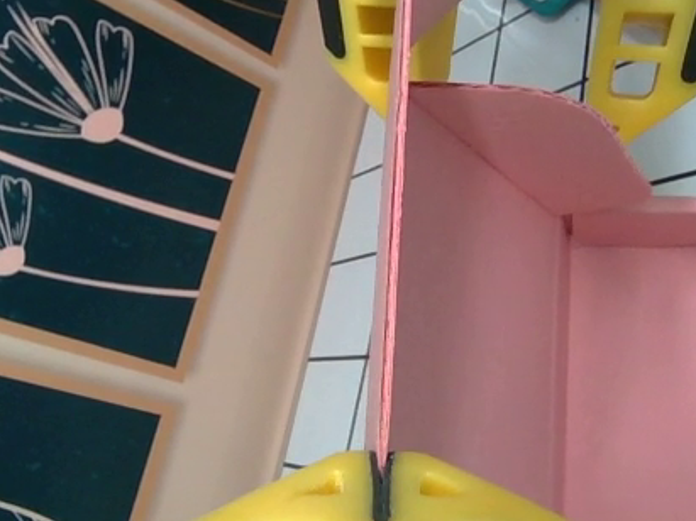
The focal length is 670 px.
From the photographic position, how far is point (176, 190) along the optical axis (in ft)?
2.14

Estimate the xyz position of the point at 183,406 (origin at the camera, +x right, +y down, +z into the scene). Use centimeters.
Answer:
(-15.1, 13.5, 62.7)

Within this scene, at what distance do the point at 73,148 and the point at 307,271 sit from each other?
25.8 cm

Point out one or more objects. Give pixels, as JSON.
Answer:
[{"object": "upright side wall", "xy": [469, 325]}]

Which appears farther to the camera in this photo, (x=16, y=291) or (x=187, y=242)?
(x=187, y=242)

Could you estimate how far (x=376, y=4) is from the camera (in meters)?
0.17

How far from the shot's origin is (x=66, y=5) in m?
0.62

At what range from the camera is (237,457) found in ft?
2.13

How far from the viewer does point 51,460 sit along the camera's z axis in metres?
0.56

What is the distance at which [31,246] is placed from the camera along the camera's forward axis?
0.57 meters

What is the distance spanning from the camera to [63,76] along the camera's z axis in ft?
2.00

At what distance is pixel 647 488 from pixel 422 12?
204mm

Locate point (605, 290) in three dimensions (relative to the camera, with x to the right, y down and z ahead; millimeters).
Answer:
(108, 12, 277)

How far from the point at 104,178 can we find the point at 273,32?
258 millimetres

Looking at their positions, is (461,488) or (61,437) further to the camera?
(61,437)

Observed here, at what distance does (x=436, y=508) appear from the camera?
0.244ft

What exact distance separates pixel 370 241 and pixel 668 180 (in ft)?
1.01

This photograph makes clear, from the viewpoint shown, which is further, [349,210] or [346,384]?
[349,210]
